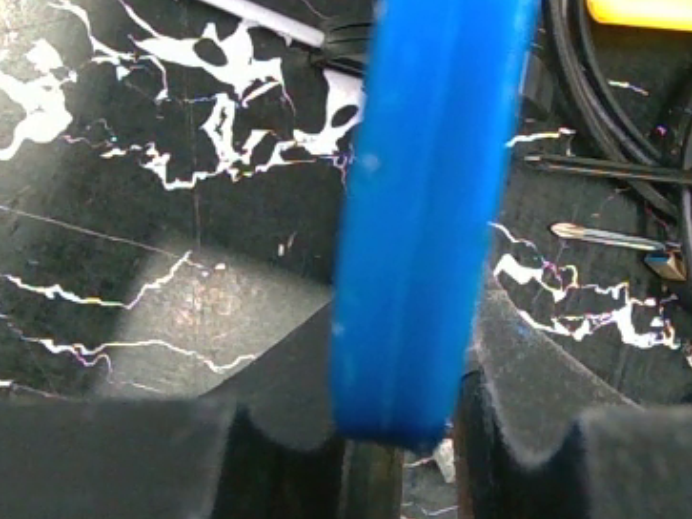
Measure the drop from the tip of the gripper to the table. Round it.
9 centimeters

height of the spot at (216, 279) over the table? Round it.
0 centimeters

